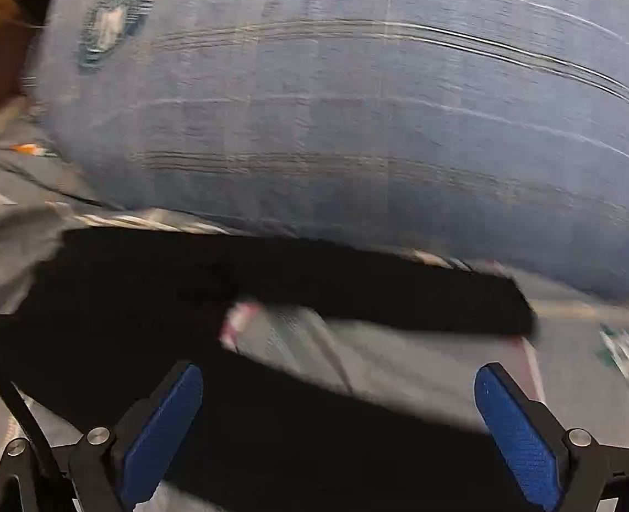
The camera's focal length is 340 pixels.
Query: Compare pixel (207, 360) with pixel (606, 207): which one is closer to the camera?
A. pixel (606, 207) B. pixel (207, 360)
Result: B. pixel (207, 360)
Query: Let me know the depth of pixel (536, 420).
A. 6.7 cm B. 10.6 cm
Result: A. 6.7 cm
Query: Straight-line distance, pixel (172, 290) to pixel (587, 194)?
A. 87.1 cm B. 46.5 cm
Result: B. 46.5 cm
Query: How far apart, point to point, are pixel (536, 420) and pixel (207, 360)?
A. 22.0 cm B. 12.1 cm
Result: A. 22.0 cm
Query: Between pixel (606, 207) and pixel (124, 392), how far is it?
A. 12.4 cm B. 53.5 cm C. 6.0 cm D. 25.7 cm
Result: B. 53.5 cm
